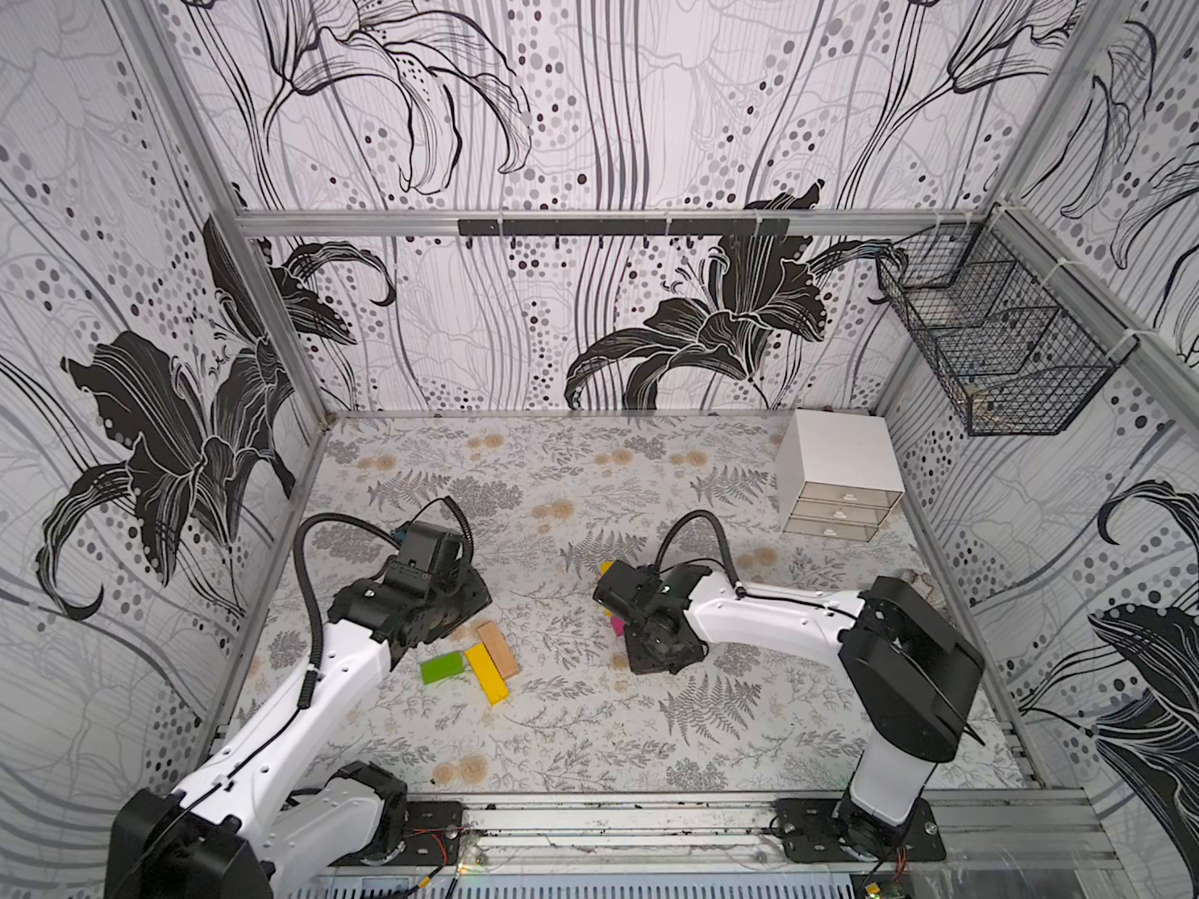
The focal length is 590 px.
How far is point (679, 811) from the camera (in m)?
0.776
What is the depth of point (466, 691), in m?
0.875
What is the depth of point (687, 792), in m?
0.786
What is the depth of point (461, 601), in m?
0.721
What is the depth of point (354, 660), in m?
0.515
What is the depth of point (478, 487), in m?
1.115
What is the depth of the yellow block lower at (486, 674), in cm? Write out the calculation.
Edges: (471, 647), (502, 702)
Real span ≈ 9.4 cm
Span in pixels = √((502 − 471)² + (702 − 647)²) = 63 px
Distance from the camera = focal length × real span ÷ span in pixels = 590 × 9.4 ÷ 63 = 88.0 cm
